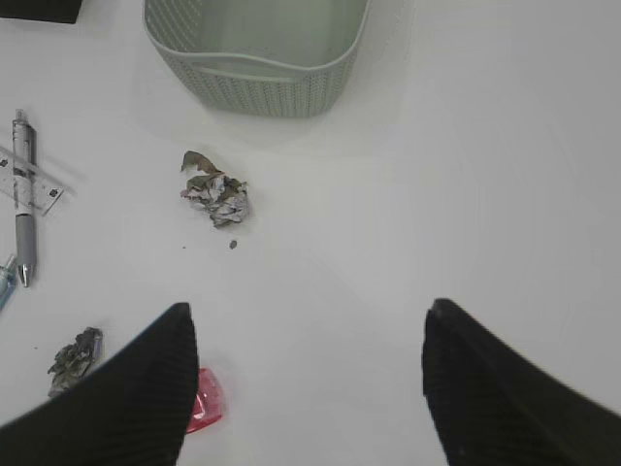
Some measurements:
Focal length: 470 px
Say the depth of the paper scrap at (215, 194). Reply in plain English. 36.1 centimeters.
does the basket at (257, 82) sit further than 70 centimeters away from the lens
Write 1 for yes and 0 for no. 0
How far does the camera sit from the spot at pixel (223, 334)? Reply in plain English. 34.7 centimeters, roughly.
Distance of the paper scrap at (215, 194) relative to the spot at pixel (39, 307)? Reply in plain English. Just about 15.3 centimeters.
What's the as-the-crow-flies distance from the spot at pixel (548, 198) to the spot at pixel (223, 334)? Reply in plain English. That's roughly 27.0 centimeters.
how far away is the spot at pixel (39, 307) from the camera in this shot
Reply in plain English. 35.4 centimeters, roughly.
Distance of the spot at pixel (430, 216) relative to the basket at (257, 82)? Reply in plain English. approx 16.5 centimeters
